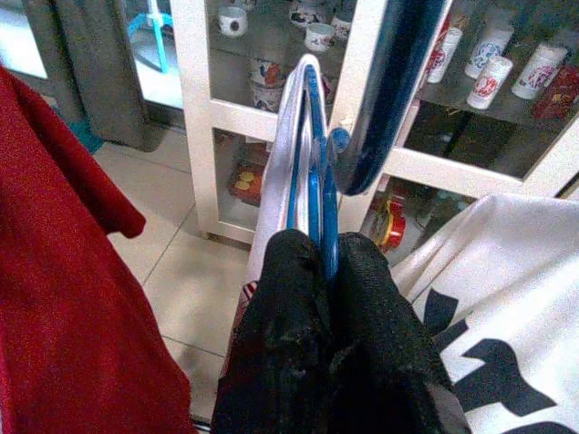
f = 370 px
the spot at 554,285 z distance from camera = 0.19 m
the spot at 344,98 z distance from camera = 0.67 m
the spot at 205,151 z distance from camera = 0.84 m
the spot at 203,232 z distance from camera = 1.07 m
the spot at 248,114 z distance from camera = 0.74 m
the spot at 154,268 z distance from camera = 1.00 m
